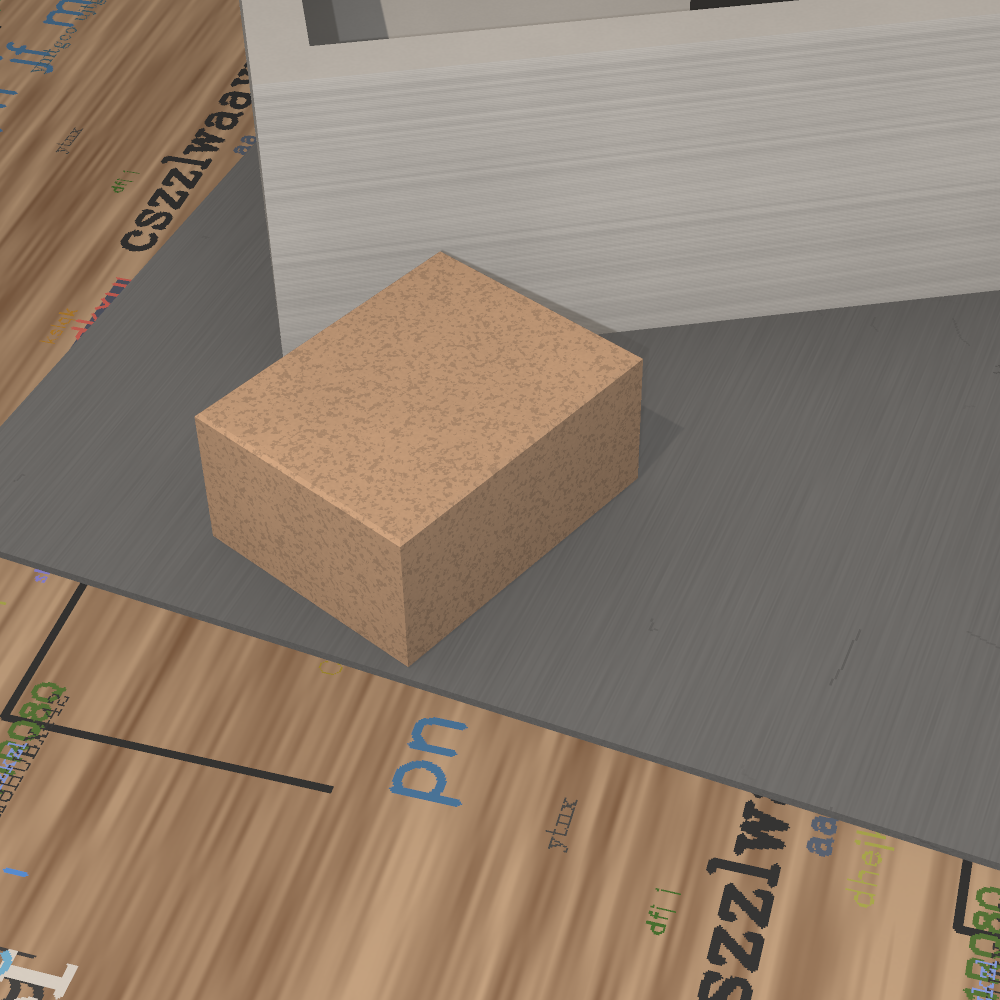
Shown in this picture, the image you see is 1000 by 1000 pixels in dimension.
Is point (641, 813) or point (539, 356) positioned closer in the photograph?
point (641, 813)

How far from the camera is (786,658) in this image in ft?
1.308

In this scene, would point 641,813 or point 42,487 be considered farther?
point 42,487

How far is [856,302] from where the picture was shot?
0.478 metres

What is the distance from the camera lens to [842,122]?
442mm

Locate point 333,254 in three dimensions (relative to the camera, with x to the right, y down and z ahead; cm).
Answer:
(-3.6, -5.4, 44.5)

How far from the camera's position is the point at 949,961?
1.148ft

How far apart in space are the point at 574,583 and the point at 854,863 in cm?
8.4

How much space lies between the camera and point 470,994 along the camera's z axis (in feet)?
1.137

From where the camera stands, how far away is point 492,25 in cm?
56.7

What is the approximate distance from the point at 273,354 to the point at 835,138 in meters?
0.136

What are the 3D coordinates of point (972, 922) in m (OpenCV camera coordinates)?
(0.083, 0.074, 0.356)

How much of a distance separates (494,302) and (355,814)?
11.4 cm

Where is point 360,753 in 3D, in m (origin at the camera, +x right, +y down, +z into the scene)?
(-0.026, 0.048, 0.385)

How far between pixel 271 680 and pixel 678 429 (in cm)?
11.0

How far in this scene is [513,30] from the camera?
1.402 ft

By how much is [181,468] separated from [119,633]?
0.155 ft

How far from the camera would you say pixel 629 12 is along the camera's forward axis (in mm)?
572

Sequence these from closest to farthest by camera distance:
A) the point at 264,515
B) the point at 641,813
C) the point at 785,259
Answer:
1. the point at 641,813
2. the point at 264,515
3. the point at 785,259

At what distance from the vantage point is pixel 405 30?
566 millimetres

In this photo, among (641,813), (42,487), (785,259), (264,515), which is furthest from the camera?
(785,259)

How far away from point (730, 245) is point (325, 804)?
0.165 m
